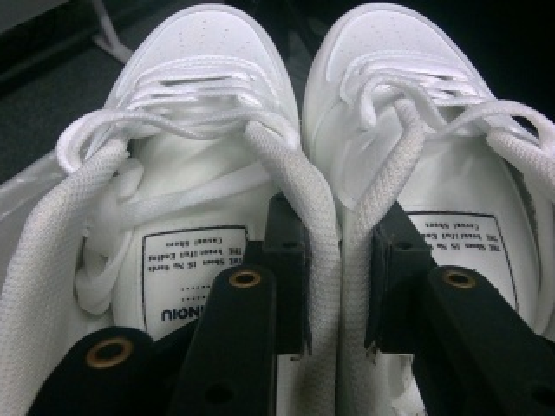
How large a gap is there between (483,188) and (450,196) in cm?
1.3

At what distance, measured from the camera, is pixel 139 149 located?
0.497 feet

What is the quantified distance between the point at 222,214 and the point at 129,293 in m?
0.041

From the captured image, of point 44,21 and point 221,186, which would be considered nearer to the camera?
point 221,186

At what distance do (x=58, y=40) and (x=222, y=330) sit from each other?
200.9cm

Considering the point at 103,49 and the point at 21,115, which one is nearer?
the point at 21,115

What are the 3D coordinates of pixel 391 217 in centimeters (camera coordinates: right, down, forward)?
(2.8, 0.2, 9.1)

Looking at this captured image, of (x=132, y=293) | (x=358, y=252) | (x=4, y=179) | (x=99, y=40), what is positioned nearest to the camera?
(x=358, y=252)

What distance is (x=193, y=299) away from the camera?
0.120m

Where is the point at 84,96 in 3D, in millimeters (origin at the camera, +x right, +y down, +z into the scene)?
(-748, -434, 1489)

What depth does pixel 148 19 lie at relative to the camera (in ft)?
5.609

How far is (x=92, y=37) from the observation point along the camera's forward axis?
64.85 inches

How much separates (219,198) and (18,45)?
6.378 ft

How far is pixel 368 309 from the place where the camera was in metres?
0.087

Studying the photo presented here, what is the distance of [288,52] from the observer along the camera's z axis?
1526mm

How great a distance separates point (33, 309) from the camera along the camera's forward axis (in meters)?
0.091

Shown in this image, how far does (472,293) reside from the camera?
6.7cm
